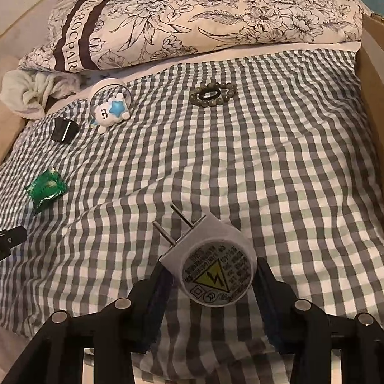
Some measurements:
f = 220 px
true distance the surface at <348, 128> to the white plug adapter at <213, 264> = 238mm
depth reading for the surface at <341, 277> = 133mm
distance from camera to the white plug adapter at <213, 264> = 93mm
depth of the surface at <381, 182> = 165mm
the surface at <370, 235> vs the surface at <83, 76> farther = The surface at <83, 76>
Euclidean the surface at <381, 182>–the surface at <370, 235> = 64mm
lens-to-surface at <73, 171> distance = 307mm
